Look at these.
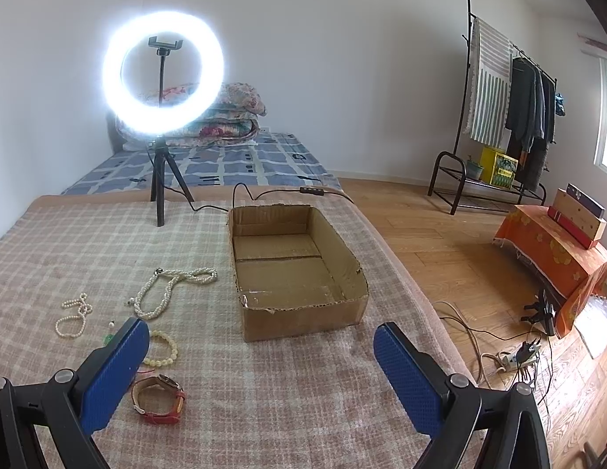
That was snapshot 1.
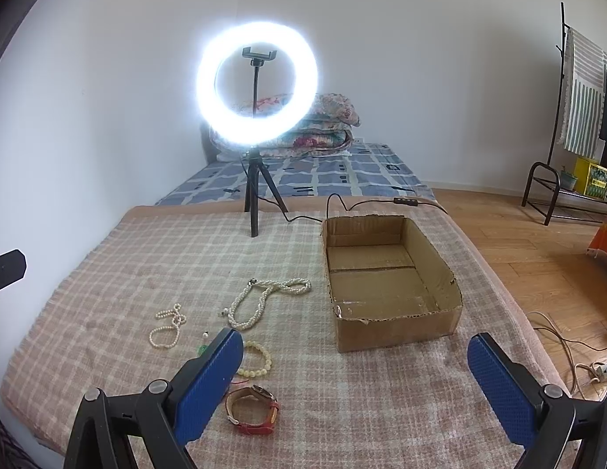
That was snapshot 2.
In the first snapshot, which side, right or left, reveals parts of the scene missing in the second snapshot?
right
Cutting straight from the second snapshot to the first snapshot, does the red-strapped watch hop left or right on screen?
left
